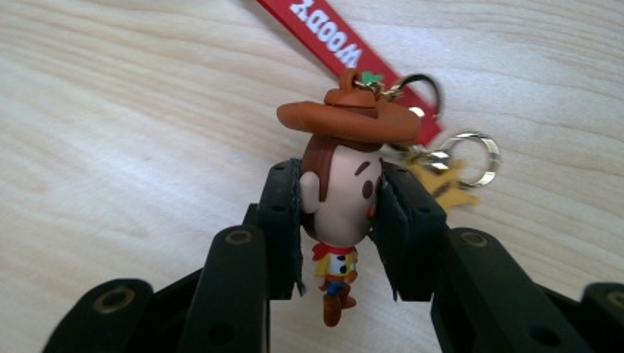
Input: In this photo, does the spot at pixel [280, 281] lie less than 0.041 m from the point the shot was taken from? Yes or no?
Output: no
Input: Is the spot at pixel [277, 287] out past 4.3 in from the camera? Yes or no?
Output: no
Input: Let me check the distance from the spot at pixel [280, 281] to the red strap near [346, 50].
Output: 94 mm
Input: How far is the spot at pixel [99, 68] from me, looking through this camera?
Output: 135 mm
